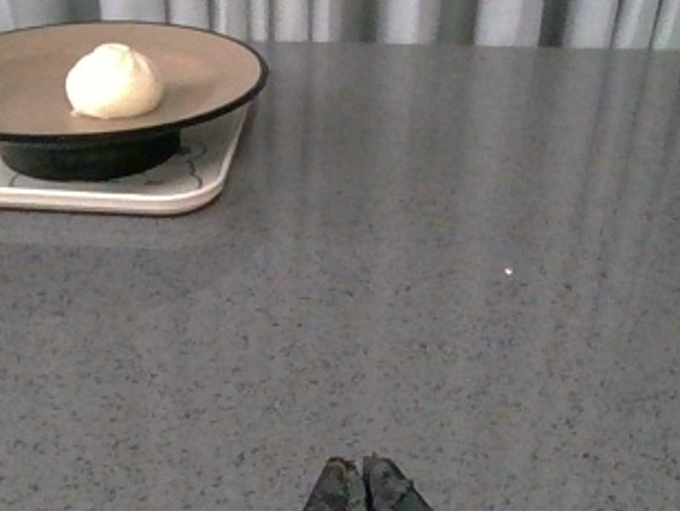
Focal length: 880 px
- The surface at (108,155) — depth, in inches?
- It's 19.4 inches away.
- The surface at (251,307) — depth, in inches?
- It's 15.6 inches away.
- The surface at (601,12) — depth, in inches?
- It's 30.5 inches away.
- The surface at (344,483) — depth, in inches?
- It's 3.6 inches away.
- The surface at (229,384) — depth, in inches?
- It's 13.6 inches away.
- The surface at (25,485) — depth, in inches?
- It's 11.4 inches away.
